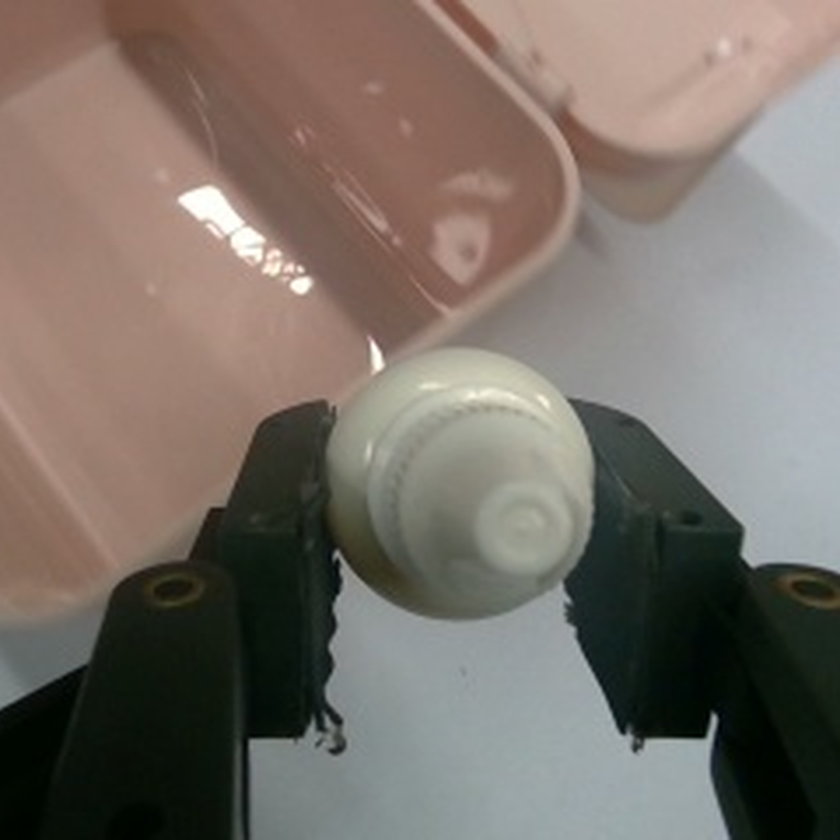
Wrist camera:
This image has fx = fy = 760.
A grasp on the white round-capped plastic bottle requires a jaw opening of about 3 cm.
